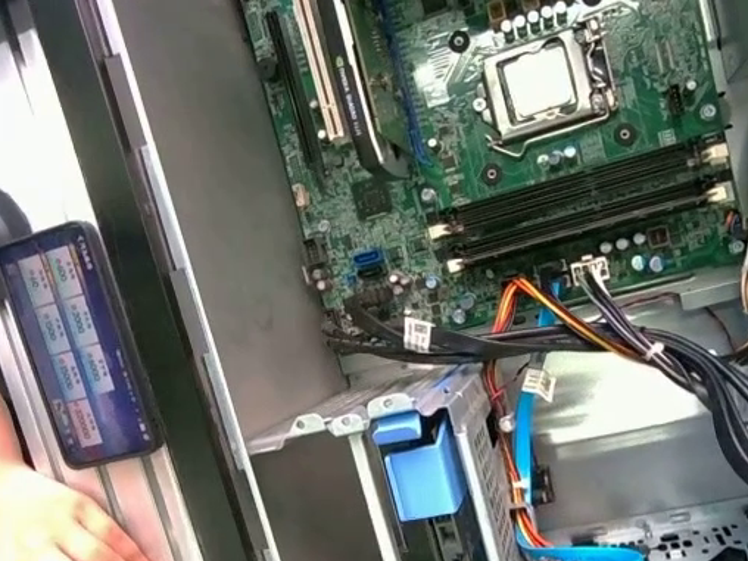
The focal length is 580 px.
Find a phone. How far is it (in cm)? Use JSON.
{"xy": [77, 346], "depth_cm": 40.2}
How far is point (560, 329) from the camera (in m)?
0.29
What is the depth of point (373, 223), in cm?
34.5
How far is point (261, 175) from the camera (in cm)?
32.6
